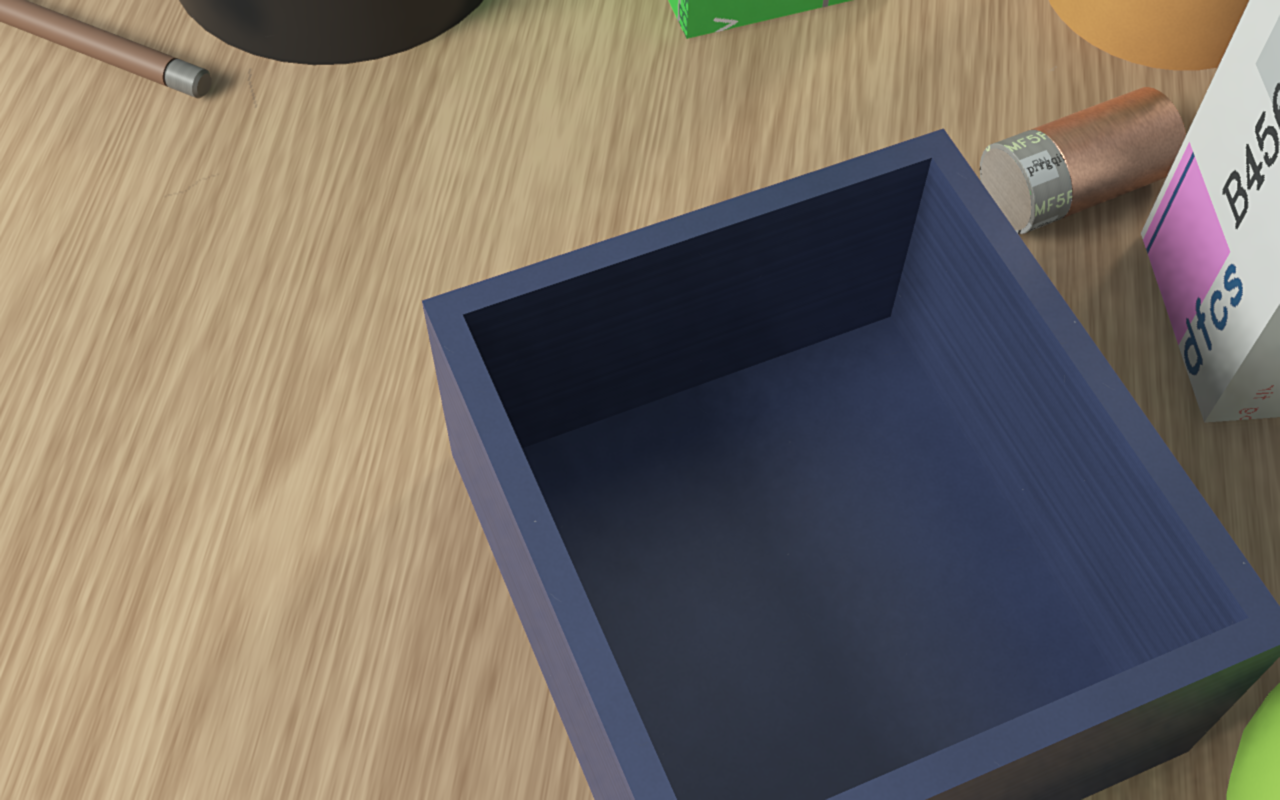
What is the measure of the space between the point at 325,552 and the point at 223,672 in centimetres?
3.7

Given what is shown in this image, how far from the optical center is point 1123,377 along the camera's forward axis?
0.394 meters

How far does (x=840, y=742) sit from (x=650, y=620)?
0.052 m

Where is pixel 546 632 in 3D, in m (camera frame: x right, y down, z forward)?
(-0.019, 0.048, 0.311)

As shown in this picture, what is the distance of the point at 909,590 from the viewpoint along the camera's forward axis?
1.174 feet

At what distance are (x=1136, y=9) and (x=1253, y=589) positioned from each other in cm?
21.4

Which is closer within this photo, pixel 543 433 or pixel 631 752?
pixel 631 752

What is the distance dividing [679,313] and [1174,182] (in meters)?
0.141

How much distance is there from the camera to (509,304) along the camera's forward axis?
326 millimetres

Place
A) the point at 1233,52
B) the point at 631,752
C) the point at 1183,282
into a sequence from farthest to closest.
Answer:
1. the point at 1183,282
2. the point at 1233,52
3. the point at 631,752

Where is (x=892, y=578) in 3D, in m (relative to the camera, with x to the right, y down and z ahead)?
(0.060, 0.043, 0.360)

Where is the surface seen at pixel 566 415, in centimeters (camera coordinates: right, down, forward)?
(-1.8, 0.4, 37.3)

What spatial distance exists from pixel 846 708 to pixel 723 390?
89 mm

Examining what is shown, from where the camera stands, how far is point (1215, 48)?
1.461 feet

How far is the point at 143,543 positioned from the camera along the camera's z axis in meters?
0.366

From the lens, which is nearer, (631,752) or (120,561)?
(631,752)

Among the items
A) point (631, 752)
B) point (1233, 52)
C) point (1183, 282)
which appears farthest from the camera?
point (1183, 282)

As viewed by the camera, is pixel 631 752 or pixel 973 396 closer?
pixel 631 752

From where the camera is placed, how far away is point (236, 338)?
15.68 inches

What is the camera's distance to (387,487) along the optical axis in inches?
14.76

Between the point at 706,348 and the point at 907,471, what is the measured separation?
59mm

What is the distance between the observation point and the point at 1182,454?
382mm

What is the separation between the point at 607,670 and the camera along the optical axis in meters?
0.279
